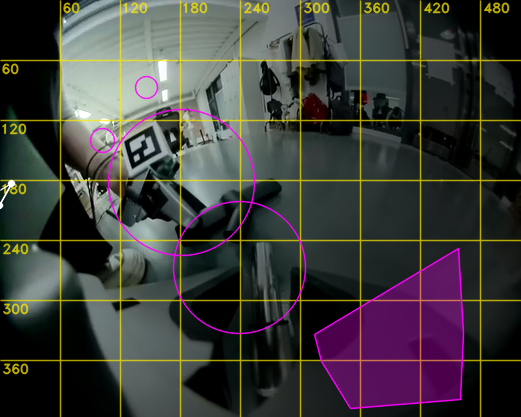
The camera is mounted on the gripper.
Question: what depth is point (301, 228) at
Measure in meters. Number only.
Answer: 0.23

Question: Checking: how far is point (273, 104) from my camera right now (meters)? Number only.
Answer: 1.64

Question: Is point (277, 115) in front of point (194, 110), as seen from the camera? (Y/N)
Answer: Y

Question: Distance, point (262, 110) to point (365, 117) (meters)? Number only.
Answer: 1.95

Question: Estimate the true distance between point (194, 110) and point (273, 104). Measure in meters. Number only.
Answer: 6.43

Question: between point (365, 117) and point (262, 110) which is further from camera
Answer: point (262, 110)

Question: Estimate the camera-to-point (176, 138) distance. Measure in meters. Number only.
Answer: 1.92

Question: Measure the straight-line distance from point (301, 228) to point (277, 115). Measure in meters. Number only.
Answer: 2.05

